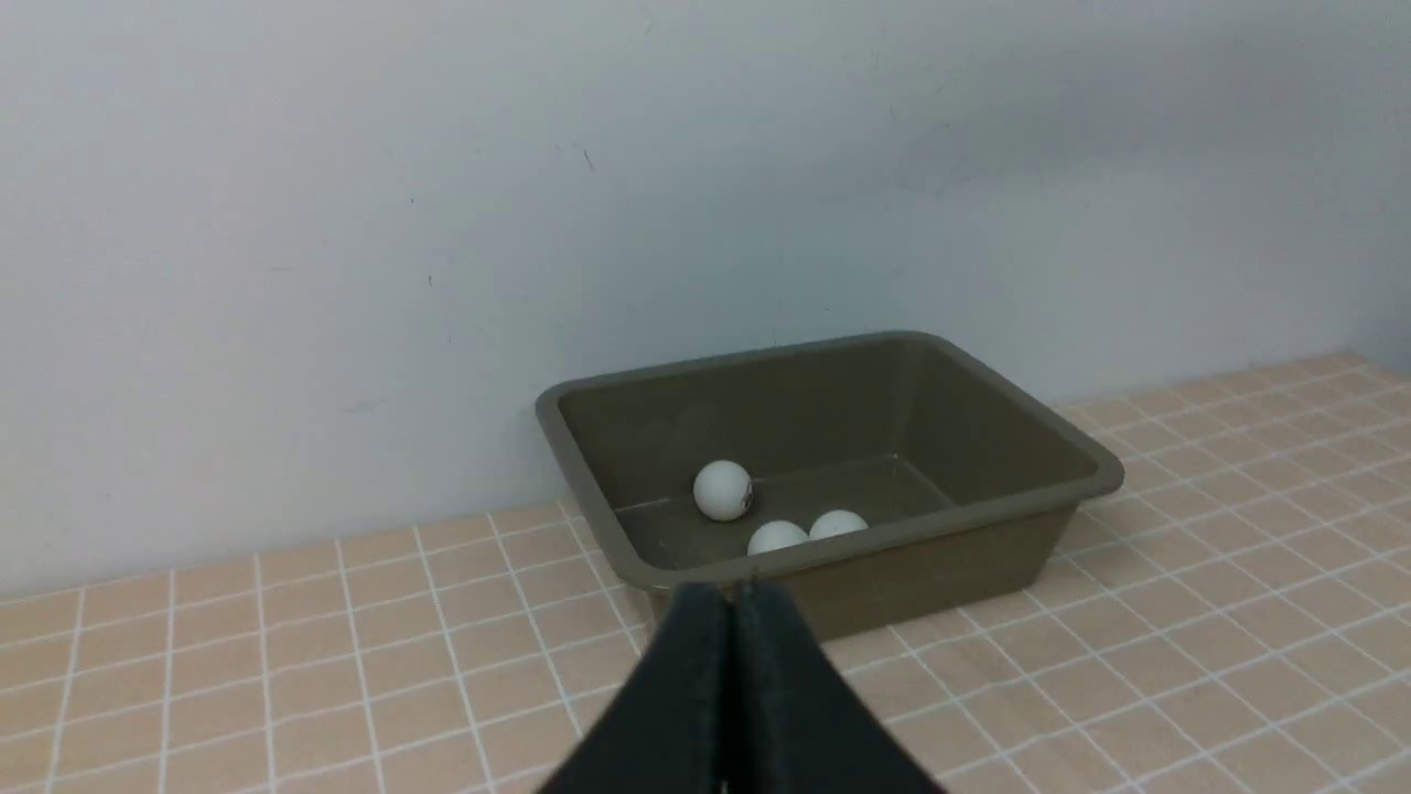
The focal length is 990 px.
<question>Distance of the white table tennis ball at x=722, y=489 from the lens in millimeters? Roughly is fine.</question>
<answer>652</answer>
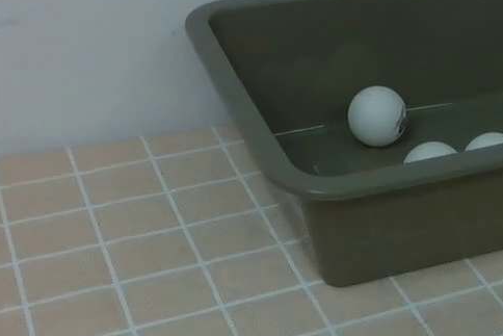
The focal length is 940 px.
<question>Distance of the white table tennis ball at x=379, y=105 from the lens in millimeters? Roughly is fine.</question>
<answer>614</answer>
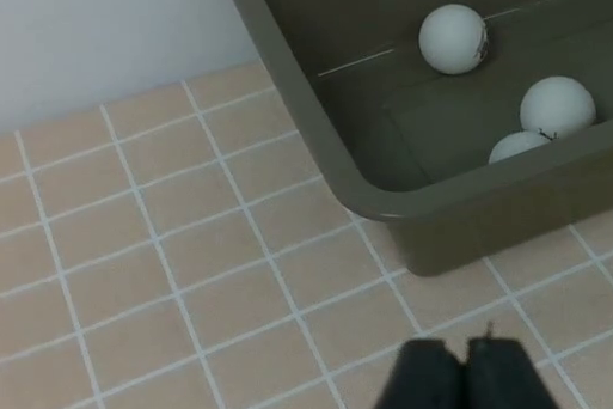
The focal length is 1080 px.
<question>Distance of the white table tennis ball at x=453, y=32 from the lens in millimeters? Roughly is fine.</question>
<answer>603</answer>
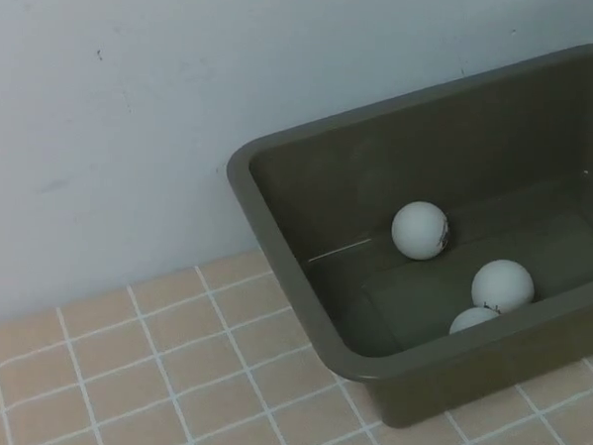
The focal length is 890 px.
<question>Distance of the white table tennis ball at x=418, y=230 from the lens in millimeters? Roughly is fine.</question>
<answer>603</answer>
